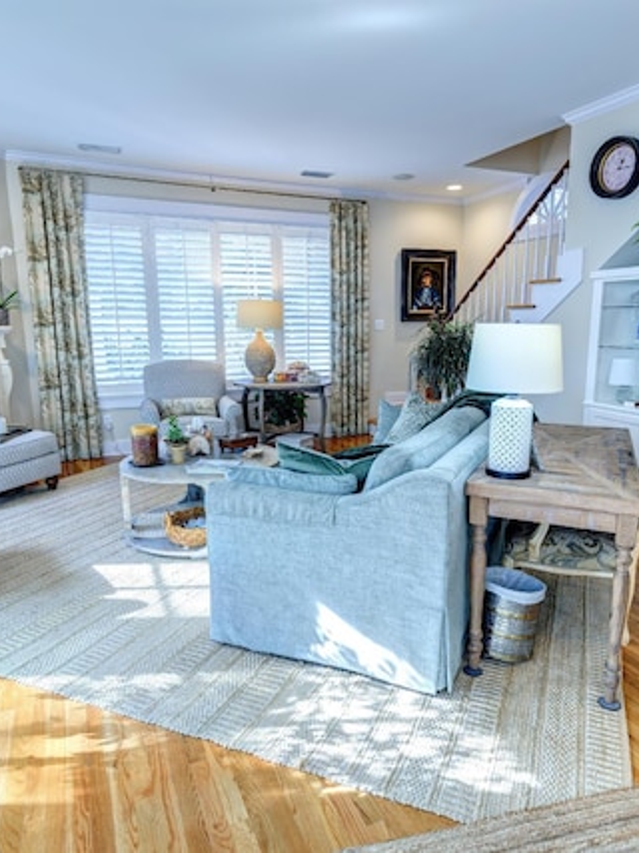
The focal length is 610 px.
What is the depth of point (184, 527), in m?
3.533
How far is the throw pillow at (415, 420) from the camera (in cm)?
357.5
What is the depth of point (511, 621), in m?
2.377
